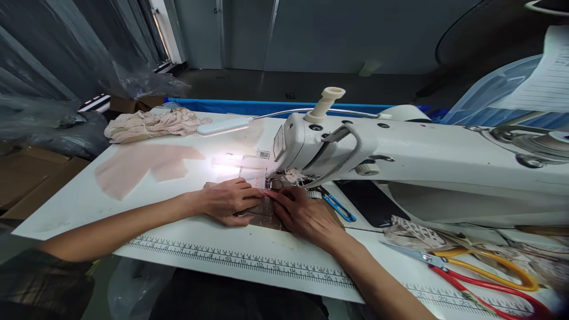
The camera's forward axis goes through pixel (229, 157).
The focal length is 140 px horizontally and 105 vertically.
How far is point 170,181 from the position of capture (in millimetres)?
324

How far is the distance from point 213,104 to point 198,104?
6.7 centimetres

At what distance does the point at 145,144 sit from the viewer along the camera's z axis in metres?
0.409

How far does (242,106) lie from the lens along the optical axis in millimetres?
587

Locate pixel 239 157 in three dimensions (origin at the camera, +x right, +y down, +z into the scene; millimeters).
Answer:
(28, 0, 376)

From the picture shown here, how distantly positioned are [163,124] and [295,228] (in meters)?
0.429

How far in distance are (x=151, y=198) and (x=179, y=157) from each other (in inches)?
5.67

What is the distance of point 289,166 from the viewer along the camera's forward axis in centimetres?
16.1

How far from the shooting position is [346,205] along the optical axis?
0.286 m

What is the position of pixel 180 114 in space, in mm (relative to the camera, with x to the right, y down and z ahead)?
(-140, -160, 393)

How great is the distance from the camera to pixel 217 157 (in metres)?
0.374

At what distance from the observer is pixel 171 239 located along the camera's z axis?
0.811 feet

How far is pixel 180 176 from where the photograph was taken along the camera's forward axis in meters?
0.334

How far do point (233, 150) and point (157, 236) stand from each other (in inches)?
11.65

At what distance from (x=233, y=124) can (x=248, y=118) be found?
0.026 m

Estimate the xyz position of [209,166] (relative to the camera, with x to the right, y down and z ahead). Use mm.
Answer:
(-52, 30, 355)

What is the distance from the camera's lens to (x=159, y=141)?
16.46 inches

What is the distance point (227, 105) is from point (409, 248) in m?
0.696
